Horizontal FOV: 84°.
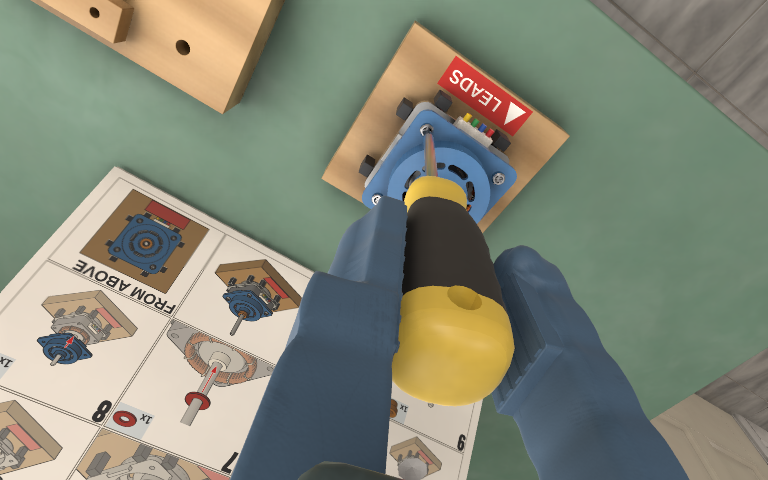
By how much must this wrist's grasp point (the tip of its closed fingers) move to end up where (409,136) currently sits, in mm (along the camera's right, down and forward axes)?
(13, -69, 133)

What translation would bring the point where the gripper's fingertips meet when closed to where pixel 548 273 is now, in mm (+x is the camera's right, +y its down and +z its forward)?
(46, 9, -20)

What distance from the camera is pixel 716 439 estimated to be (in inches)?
53.77

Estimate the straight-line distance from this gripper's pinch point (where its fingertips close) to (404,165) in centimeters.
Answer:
13.8

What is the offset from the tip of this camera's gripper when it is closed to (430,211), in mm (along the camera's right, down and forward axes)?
(12, -10, -5)

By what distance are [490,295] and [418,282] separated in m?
0.019

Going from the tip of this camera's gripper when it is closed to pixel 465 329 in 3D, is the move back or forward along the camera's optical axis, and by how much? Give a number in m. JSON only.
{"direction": "back", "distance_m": 0.052}

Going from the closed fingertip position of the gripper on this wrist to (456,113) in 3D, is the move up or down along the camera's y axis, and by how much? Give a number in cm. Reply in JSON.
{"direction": "up", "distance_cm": 9.4}

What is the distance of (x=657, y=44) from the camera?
3.271ft

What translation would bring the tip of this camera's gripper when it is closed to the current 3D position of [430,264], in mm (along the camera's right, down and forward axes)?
(9, 6, -34)

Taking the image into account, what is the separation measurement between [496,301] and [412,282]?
2.2 centimetres

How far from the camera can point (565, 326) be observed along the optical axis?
0.112 meters

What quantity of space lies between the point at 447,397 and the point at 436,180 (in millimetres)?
94

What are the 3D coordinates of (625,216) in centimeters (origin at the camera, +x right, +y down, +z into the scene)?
(21.2, -2.1, 37.6)

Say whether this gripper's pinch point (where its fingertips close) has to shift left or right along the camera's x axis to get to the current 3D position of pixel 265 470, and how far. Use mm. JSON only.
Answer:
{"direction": "left", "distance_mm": 19}

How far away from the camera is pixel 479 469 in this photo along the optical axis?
583 millimetres

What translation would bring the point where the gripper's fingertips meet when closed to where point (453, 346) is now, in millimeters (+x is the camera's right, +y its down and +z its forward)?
(12, 24, -53)

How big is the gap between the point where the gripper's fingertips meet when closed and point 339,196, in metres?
0.239

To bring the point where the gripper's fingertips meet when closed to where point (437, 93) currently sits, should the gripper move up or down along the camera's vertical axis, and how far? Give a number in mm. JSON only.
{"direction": "up", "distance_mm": 106}

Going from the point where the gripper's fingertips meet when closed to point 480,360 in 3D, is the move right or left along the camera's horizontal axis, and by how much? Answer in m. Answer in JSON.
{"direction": "right", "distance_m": 0.019}
